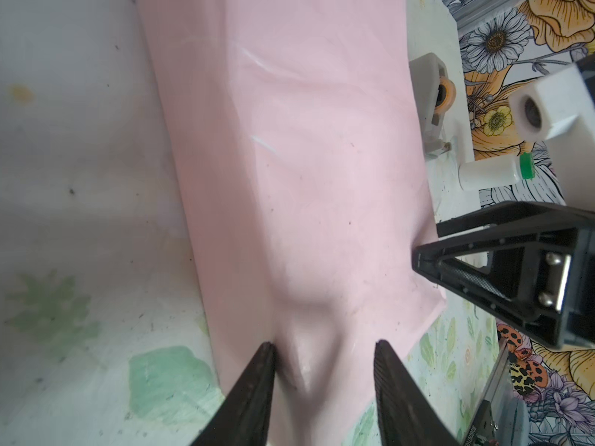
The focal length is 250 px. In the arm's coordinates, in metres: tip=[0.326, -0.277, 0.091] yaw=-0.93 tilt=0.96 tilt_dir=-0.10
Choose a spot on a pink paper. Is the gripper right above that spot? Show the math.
Pink paper: pixel (284, 79)
Where the gripper would land: (320, 358)
Gap right in the image ≈ -0.024 m
Gap up in the image ≈ 0.093 m
Image right, in the arm's axes = (cos(yaw), sin(yaw)) = (cos(-0.93), sin(-0.93)) = (0.598, -0.802)
Image up, in the arm's axes = (-sin(yaw), cos(yaw)) = (0.802, 0.598)
Move = gap right · image right + gap up · image up = -0.024 · (0.598, -0.802) + 0.093 · (0.802, 0.598) = (0.060, 0.075) m
Target = tip + move = (0.326, -0.277) + (0.060, 0.075) = (0.386, -0.202) m
Length of the move = √(0.060² + 0.075²) = 0.096 m
Lined up (within 0.02 m)? 0.096 ≥ 0.02, so no
